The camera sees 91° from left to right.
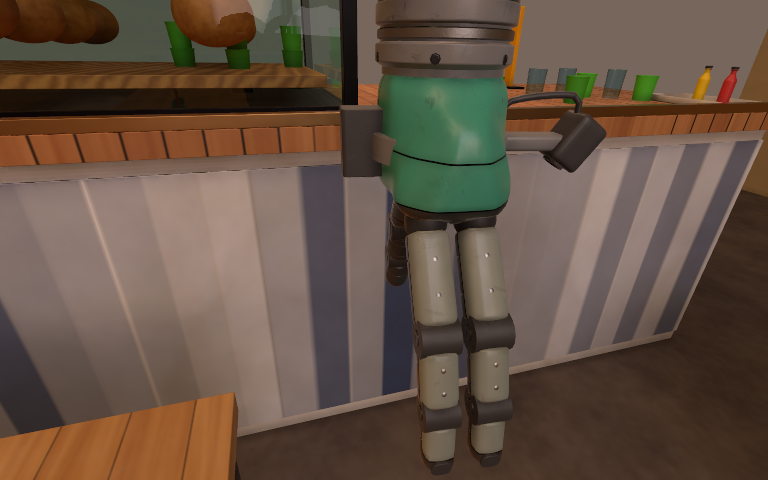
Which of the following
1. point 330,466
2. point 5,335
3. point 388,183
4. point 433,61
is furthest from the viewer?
point 330,466

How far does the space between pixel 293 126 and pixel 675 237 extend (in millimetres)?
1536

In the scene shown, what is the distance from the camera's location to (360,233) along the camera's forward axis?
3.650 feet

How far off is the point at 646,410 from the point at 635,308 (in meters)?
0.412

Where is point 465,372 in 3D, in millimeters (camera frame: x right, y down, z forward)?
(325, 529, 1519)

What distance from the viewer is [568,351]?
1.651 m

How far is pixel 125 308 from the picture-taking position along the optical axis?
1.012 meters

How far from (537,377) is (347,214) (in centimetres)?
112.7

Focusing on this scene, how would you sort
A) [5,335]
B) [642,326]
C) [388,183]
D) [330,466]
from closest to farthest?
[388,183], [5,335], [330,466], [642,326]

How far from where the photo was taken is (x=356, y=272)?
116.7 cm

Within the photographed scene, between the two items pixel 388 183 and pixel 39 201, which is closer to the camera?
pixel 388 183

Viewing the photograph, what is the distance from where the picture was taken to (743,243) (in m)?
2.800

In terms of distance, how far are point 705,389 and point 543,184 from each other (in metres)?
1.184

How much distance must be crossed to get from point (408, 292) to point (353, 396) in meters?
0.467

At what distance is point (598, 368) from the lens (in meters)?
1.658

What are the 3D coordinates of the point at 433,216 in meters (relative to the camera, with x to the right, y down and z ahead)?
(0.020, -0.010, 0.154)

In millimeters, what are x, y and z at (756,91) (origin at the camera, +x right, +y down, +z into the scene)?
(3654, -1457, 3735)

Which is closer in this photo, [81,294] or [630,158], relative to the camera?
[81,294]

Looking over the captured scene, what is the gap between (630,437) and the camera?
1.362 m

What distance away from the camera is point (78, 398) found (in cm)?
108.9

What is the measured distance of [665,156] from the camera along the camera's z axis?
1.316 m

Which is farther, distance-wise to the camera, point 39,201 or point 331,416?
point 331,416

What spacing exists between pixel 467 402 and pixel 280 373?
1.206 meters
